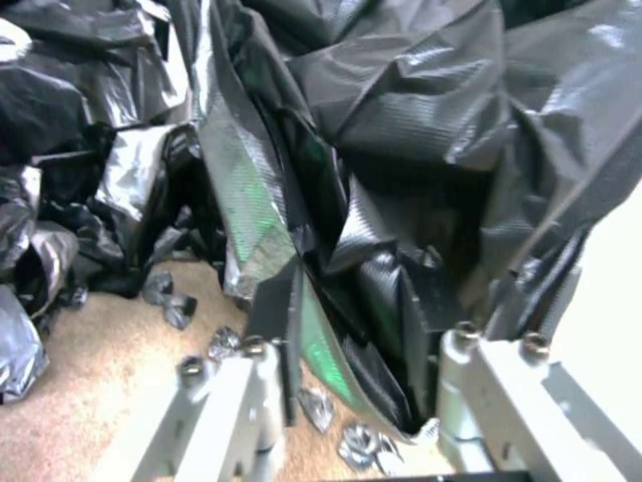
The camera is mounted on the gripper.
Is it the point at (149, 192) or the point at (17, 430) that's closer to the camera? point at (17, 430)
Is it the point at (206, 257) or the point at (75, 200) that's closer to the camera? point at (75, 200)
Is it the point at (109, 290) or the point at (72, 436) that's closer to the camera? point at (72, 436)
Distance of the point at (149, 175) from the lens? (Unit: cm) 50.7
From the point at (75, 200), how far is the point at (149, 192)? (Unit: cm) 11.6
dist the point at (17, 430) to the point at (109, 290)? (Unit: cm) 18.7
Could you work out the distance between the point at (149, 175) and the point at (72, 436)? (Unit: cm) 28.3
